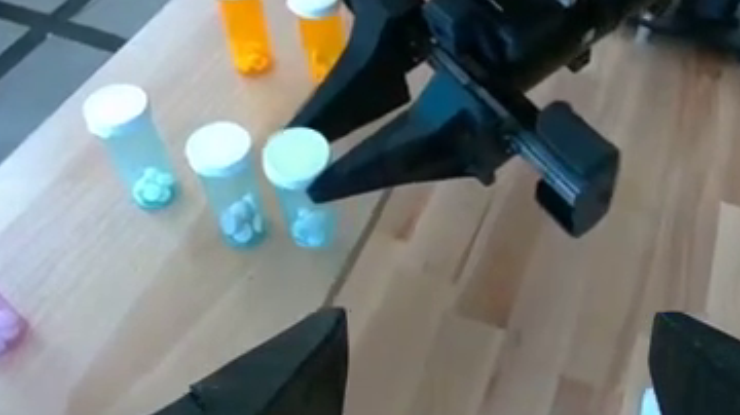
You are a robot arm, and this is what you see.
**Question:** Distance of pixel [103, 204] from the lens, in meters? Just the number.
**Answer:** 0.352

**Question:** Let me know the depth of pixel [81, 364]. Use meters. Just the number.
**Answer:** 0.298

**Question:** What distance separates pixel [584, 146] from the camera, in meters? Just the number.
**Answer:** 0.264

**Question:** How far does the camera sit from pixel [401, 243], in meters? Just the number.
**Answer:** 0.507

**Question:** Pixel [426, 397] nearer to the lens than pixel [85, 366]?
**Answer:** no

**Question:** What's the 3D distance pixel [81, 364] to pixel [401, 243], in meters? Just the number.
**Answer:** 0.258

